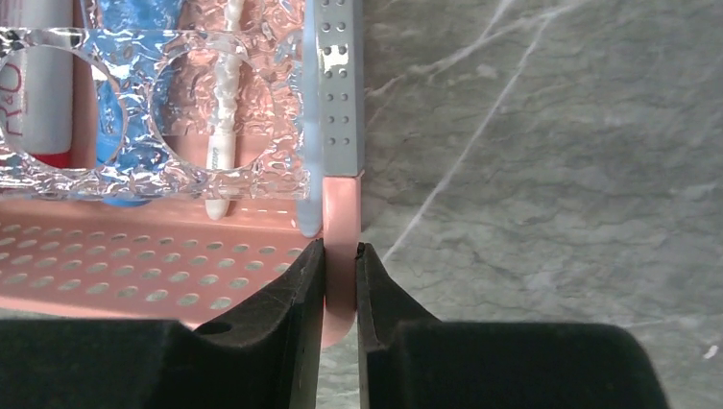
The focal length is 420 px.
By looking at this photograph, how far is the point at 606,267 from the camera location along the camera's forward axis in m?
0.202

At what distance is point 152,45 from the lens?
18.7 centimetres

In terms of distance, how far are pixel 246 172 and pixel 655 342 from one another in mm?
218

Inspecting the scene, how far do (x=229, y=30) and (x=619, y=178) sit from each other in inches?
7.48

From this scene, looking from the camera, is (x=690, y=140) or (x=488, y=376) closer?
(x=488, y=376)

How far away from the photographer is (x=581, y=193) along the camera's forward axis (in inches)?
7.64

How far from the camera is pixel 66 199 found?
0.202 meters

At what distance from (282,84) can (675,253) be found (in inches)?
7.83

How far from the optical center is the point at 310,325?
9.7 centimetres

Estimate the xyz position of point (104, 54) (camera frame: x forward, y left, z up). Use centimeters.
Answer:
(18.8, 11.9, 6.9)

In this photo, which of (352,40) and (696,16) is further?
(696,16)

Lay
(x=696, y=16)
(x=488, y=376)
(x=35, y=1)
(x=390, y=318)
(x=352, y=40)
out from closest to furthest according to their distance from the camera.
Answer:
(x=488, y=376), (x=390, y=318), (x=352, y=40), (x=696, y=16), (x=35, y=1)

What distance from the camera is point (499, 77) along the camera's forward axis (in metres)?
0.185

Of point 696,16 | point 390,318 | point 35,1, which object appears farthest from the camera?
point 35,1

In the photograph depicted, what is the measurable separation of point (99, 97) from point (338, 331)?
160 mm

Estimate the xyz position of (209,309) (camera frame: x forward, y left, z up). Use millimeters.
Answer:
(168, 61, -42)

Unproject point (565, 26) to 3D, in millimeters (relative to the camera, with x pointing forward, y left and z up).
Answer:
(174, -86, 75)

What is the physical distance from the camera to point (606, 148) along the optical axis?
186 millimetres

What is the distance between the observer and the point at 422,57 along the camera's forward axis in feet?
0.620

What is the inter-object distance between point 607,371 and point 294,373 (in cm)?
5.6

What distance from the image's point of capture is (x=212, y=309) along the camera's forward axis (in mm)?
167

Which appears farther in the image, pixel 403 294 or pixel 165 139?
pixel 165 139

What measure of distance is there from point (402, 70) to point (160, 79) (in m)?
0.115
